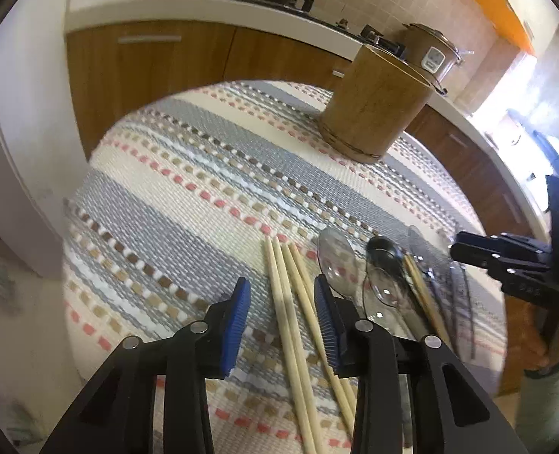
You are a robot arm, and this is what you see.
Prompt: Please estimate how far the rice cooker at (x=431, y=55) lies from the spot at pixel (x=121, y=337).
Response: 118.3 cm.

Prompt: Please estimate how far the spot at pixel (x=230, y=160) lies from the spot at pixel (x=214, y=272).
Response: 10.0 cm.

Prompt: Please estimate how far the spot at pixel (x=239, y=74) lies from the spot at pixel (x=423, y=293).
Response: 51.4 cm.

